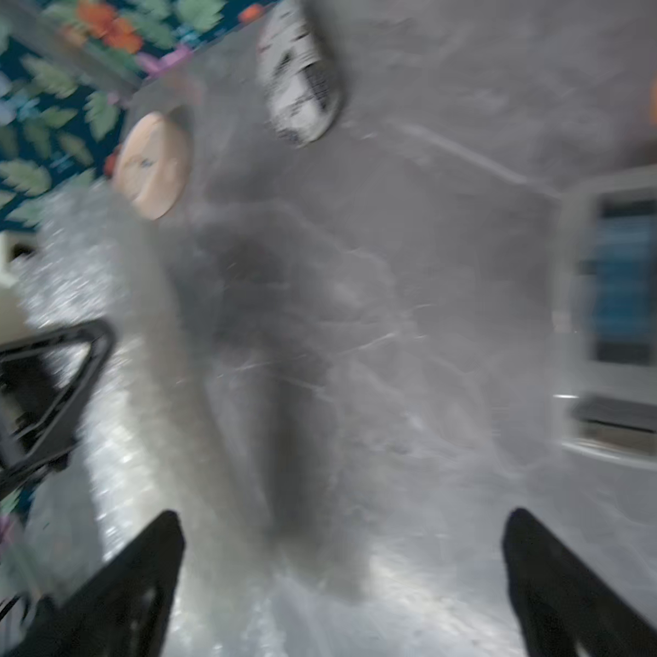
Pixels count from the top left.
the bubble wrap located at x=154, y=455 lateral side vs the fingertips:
Left
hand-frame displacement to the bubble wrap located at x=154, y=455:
Left: 96 mm, then down: 61 mm, then forward: 83 mm
